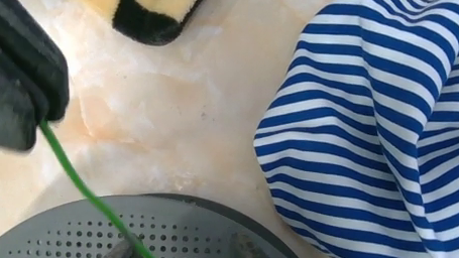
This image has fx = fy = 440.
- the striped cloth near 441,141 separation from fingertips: 13.1 centimeters
